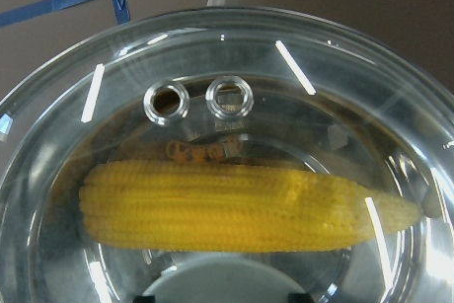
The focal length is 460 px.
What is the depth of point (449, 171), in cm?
18.5
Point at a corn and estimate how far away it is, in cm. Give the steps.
Location: (137, 204)
Edge pixels: (80, 203), (419, 211)
Size in pixels = √((419 - 80)² + (211 - 203)²) = 339 px
Actual size ≈ 17.3 cm
Depth = focal length × actual size / size in pixels = 460 × 17.3 / 339 = 23.5 cm
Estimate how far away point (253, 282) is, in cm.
15.3
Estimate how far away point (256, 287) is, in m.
0.152
